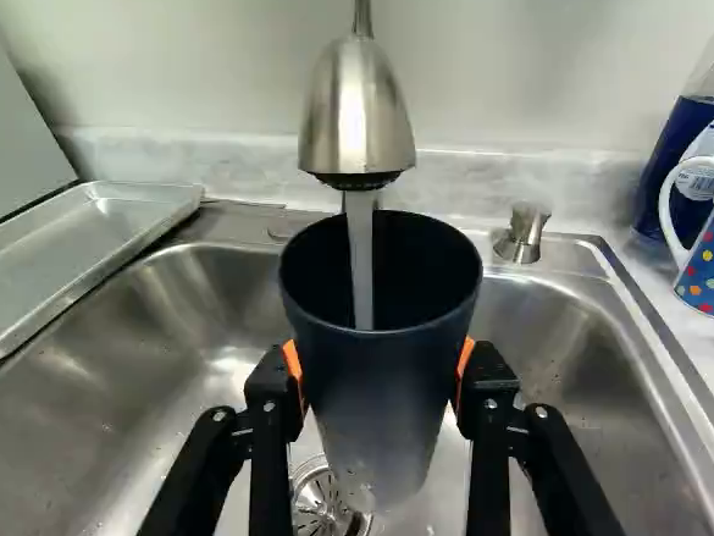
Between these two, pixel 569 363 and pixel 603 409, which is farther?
pixel 569 363

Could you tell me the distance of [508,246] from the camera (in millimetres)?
337

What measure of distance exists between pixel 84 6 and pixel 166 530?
605 mm

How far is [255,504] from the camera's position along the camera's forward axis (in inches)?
3.46

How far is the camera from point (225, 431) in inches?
4.55

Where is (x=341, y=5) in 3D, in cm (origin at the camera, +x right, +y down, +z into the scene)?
(-1.7, -29.5, 33.9)

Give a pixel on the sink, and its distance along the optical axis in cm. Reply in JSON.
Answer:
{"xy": [134, 376], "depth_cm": 37.1}

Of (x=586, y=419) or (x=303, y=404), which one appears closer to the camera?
(x=303, y=404)

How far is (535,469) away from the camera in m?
0.105

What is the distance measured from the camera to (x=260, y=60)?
15.47 inches

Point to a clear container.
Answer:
(675, 156)

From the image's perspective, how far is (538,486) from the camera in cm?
10.2

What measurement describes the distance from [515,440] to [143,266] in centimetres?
41.9

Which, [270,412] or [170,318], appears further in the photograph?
[170,318]

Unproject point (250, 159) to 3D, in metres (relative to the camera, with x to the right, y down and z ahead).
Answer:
(-0.156, -0.160, 0.451)

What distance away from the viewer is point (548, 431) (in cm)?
10.3

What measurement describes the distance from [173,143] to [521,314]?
544mm

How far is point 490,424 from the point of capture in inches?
4.24

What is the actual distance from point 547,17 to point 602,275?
0.282 meters
